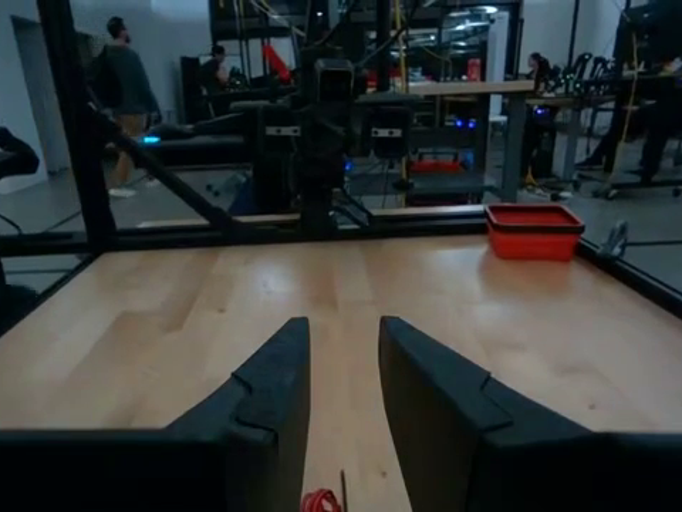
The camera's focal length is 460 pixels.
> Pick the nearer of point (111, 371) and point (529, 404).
Point (529, 404).
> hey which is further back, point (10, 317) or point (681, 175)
Point (681, 175).
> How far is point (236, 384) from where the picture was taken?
6.8 cm.
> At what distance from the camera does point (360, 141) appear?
56.8 cm.
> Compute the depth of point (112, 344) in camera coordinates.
44.9 cm.
